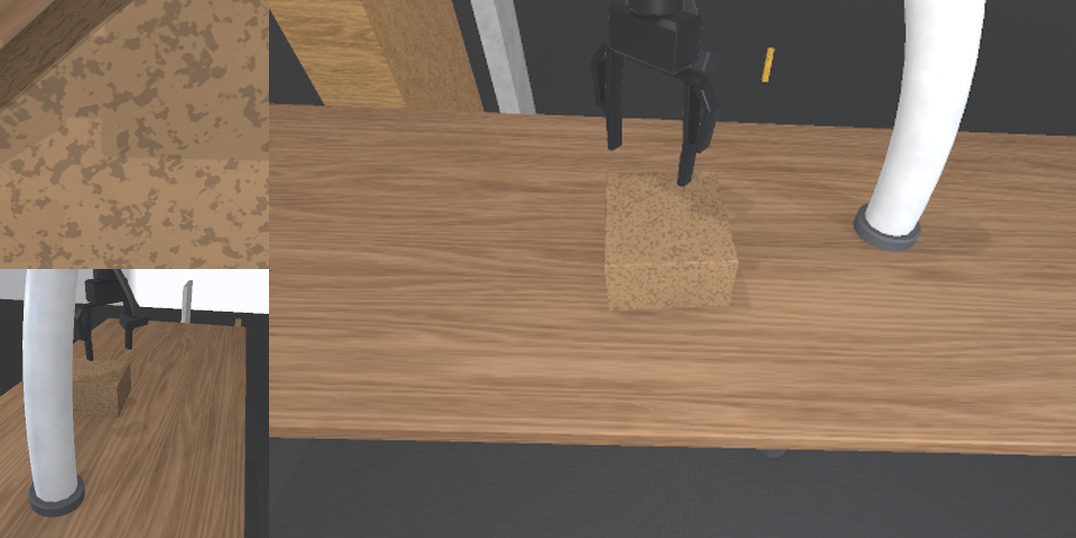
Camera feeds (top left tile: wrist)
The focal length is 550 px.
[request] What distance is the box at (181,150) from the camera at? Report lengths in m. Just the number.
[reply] 0.143
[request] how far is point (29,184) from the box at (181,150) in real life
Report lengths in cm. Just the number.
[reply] 4.1
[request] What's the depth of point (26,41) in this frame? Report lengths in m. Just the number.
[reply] 0.180
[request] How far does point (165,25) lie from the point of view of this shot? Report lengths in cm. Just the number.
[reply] 12.8
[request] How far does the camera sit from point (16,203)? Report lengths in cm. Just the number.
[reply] 14.6
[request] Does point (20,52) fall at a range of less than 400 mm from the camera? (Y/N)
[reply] Y
